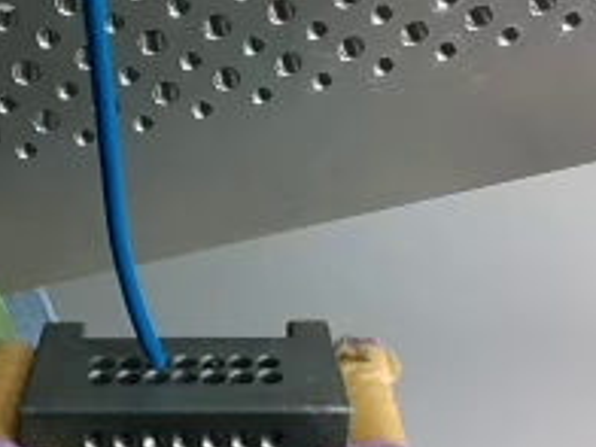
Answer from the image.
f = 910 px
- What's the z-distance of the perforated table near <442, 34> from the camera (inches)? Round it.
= 12
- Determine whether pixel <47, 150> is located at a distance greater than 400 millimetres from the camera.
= No.
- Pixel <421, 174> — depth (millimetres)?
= 340
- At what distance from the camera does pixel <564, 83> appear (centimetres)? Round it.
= 32
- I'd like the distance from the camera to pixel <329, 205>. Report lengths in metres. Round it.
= 0.34
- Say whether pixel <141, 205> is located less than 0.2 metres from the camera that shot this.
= No.
